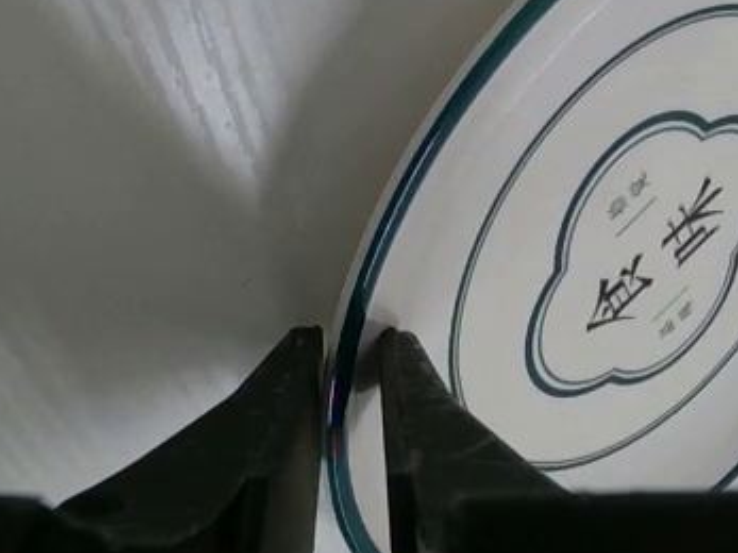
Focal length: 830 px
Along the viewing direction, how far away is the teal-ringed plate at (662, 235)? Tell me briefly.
Estimated at 184 millimeters.
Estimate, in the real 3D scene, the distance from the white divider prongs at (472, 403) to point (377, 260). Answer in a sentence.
This photo doesn't show any white divider prongs.
